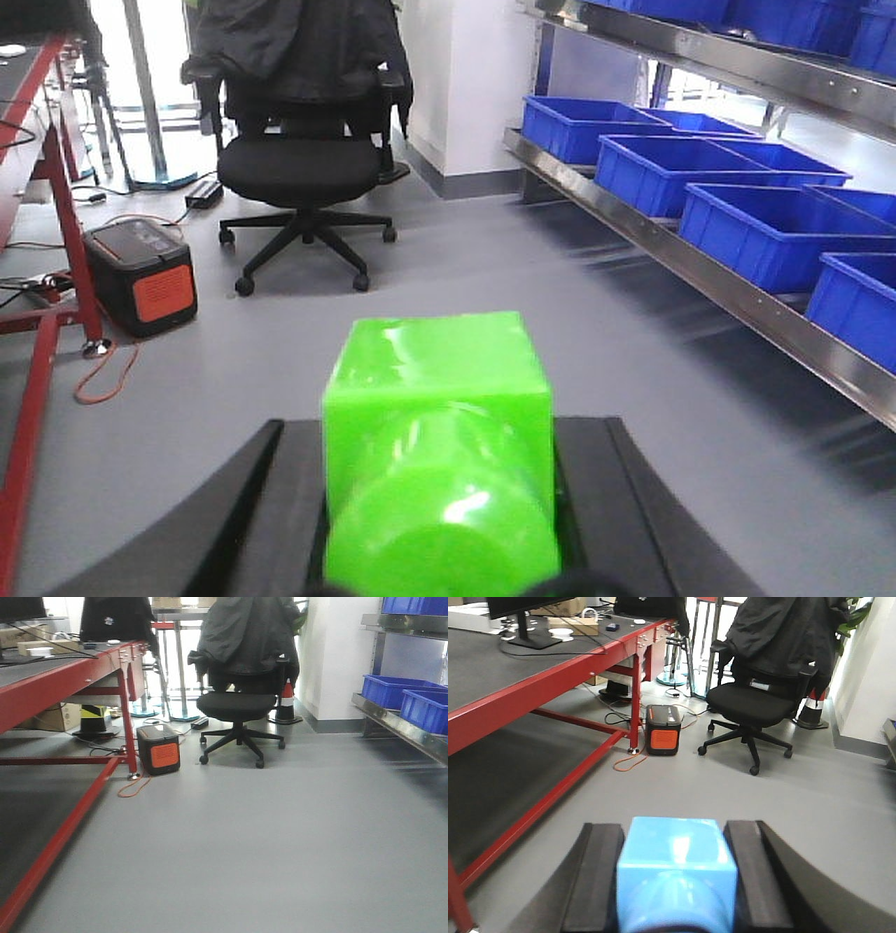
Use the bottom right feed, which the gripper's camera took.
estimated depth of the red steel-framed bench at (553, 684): 127.6 centimetres
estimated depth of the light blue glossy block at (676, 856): 8.9 centimetres
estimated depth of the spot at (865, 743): 242.2 centimetres
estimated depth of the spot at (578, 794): 186.7 centimetres
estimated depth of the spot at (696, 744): 240.5 centimetres
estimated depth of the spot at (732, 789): 200.3 centimetres
